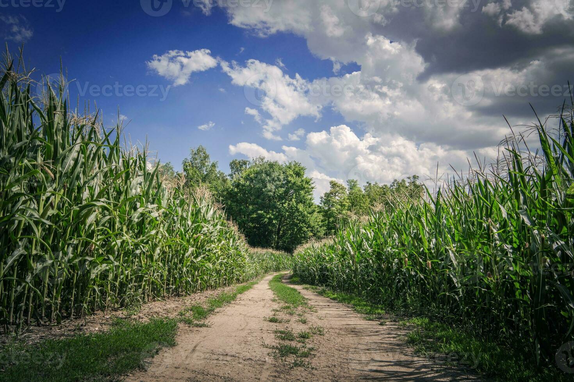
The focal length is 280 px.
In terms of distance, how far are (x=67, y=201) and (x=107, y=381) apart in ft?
7.67

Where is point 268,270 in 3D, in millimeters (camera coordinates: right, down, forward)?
(-1745, 7356, 25891)

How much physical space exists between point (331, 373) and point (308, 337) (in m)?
1.35

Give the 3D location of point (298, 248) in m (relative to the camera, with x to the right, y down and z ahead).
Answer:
(1.01, 5.18, 25.44)

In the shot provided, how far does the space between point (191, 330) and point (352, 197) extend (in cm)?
5509

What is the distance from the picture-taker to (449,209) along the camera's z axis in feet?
18.4

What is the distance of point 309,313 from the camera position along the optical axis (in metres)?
6.27

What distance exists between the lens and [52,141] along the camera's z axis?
11.6ft

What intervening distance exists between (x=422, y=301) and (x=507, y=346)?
2.52m

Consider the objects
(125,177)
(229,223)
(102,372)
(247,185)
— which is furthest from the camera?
(247,185)

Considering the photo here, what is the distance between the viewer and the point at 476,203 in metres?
4.09

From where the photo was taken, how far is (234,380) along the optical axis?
8.64ft

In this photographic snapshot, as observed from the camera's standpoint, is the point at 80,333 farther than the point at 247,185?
No

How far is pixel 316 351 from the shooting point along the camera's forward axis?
11.8 ft

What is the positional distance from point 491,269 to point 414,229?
2.50 m

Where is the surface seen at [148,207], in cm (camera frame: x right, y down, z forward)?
(-234, 28, 474)

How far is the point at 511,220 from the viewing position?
3.34m

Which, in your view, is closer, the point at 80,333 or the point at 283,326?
the point at 80,333

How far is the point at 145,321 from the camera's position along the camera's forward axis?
434 centimetres

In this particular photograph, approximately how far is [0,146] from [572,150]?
580 centimetres

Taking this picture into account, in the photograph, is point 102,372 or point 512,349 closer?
point 102,372

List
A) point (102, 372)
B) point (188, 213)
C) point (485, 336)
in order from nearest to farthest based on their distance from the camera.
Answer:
point (102, 372) < point (485, 336) < point (188, 213)

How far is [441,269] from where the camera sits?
15.7 feet
